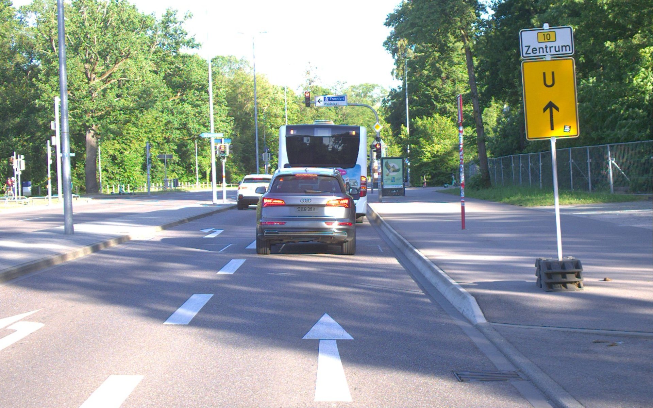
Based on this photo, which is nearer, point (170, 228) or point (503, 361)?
point (503, 361)

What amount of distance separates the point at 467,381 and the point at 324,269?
976 centimetres

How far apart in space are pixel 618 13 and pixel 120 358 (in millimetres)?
38169

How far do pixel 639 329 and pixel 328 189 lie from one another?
11.1m

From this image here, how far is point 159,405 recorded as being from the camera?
7.77 metres

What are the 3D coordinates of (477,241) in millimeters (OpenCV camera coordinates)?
(2916, 782, 22187)

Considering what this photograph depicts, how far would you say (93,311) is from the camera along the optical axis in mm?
12742

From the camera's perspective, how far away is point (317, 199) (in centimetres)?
2108

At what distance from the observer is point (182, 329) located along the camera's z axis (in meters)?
11.4

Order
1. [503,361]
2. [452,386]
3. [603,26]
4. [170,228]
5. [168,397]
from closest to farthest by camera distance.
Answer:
1. [168,397]
2. [452,386]
3. [503,361]
4. [170,228]
5. [603,26]

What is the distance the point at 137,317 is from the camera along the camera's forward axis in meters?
12.3

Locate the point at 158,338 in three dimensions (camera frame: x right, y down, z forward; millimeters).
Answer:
(-1520, 1262, 10712)

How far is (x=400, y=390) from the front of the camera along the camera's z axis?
842 cm

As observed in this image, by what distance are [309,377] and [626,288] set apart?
5552 millimetres

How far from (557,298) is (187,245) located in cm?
1230

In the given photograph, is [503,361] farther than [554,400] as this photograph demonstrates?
Yes

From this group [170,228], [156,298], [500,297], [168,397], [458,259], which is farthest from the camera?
[170,228]

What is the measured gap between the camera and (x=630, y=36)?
1869 inches

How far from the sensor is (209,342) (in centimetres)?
1057

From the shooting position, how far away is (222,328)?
37.8 ft

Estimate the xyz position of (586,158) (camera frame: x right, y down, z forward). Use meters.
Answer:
(11.76, -1.82, 52.35)

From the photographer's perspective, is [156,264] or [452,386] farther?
[156,264]

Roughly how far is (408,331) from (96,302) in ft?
13.6
